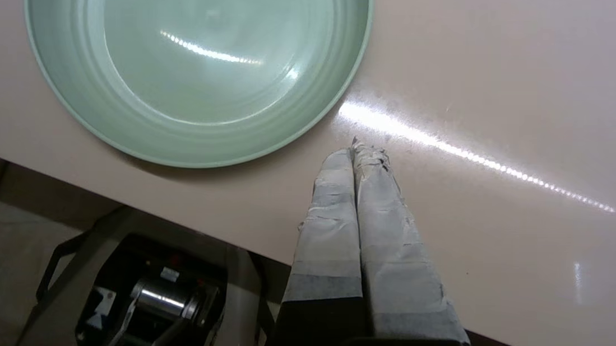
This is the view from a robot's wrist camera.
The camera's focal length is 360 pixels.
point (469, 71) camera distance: 23.2 cm
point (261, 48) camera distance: 23.3 cm
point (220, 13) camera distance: 23.3 cm
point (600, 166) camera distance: 22.6 cm
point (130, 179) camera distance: 23.1 cm
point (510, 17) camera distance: 23.2 cm
